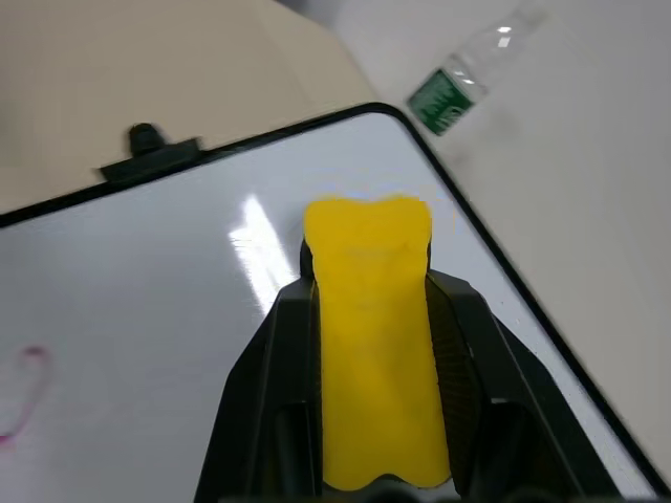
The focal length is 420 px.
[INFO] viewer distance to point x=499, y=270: 4.8 in
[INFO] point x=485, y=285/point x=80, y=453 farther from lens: point x=485, y=285
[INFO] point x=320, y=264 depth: 3.9 in
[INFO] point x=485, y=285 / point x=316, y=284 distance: 2.1 in
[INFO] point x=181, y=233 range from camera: 4.8 in
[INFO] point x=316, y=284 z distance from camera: 3.8 in
